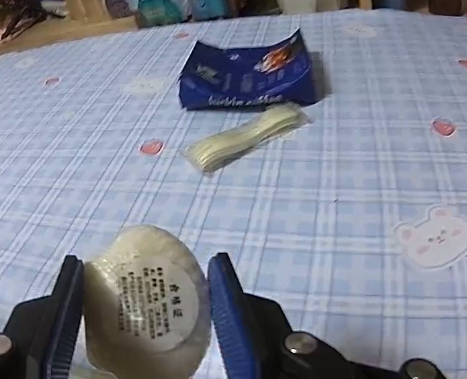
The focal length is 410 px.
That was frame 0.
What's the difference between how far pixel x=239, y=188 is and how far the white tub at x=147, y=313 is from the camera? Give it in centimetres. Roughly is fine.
approx. 24 centimeters
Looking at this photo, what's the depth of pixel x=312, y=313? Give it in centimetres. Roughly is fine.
approx. 25 centimeters
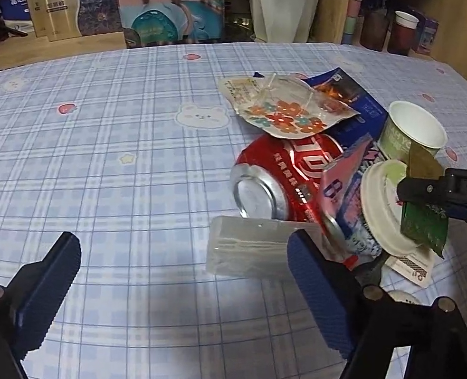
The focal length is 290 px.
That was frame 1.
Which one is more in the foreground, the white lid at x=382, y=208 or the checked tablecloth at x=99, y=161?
the white lid
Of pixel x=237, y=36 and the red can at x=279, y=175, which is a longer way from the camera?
pixel x=237, y=36
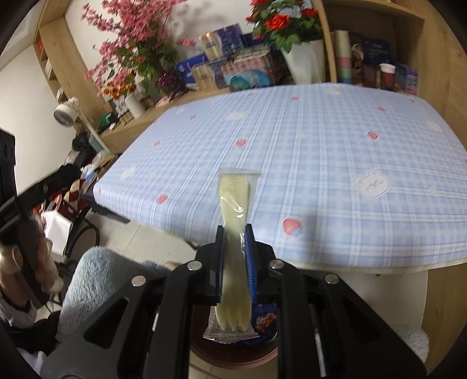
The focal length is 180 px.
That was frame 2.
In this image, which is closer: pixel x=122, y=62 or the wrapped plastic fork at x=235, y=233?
the wrapped plastic fork at x=235, y=233
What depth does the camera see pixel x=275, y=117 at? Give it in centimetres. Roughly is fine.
approx. 43 centimeters
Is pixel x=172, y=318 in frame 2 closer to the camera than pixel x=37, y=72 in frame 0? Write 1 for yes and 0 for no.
1
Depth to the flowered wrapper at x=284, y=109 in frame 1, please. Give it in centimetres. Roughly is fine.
approx. 29 centimeters
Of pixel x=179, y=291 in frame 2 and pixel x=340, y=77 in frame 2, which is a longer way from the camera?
pixel x=340, y=77 in frame 2
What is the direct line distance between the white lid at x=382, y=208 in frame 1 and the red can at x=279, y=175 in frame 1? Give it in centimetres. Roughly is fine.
approx. 9 centimeters
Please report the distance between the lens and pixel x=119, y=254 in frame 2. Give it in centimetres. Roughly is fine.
approx. 37 centimeters
